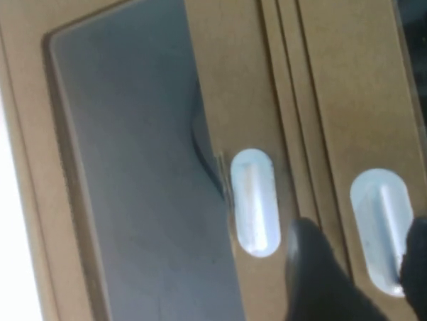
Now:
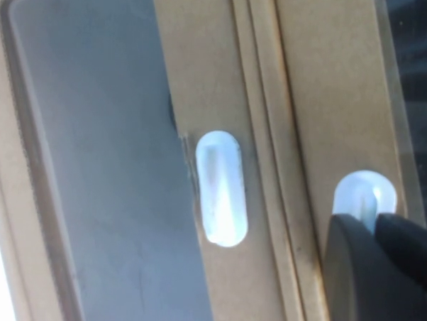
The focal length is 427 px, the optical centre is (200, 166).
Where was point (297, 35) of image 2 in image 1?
[325, 62]
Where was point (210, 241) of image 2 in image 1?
[244, 252]
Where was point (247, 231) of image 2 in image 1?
[280, 240]
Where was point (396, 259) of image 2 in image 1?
on the gripper
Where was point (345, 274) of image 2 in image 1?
on the gripper
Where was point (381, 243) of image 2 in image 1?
on the gripper
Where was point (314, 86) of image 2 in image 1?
[342, 107]
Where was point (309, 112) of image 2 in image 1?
[338, 130]
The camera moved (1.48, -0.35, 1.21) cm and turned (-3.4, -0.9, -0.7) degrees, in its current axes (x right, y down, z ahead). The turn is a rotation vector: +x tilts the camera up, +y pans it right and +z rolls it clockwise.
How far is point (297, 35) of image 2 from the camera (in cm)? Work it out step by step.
Same point in image 1: (325, 62)
Lens distortion: small
Corrected for the turn = (325, 62) rotated by (3.4, 0.9, 0.7) degrees = (336, 36)
Parallax in x = 336 − 297 = 39 px
Pixels from centre = 336 − 200 = 136 px
Depth = (focal length × move right − pixels from centre × move ahead) ÷ parallax = (427 × 1.48 − 136 × 1.21) ÷ 39 = (631.96 − 164.56) ÷ 39 = 467.4 ÷ 39 = 12.0 cm
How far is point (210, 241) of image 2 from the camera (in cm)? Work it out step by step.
Same point in image 1: (244, 252)
Lens distortion: small
Corrected for the turn = (244, 252) rotated by (3.4, 0.9, 0.7) degrees = (249, 227)
Parallax in x = 249 − 210 = 39 px
Pixels from centre = 249 − 200 = 49 px
Depth = (focal length × move right − pixels from centre × move ahead) ÷ parallax = (427 × 1.48 − 49 × 1.21) ÷ 39 = (631.96 − 59.29) ÷ 39 = 572.67 ÷ 39 = 14.7 cm
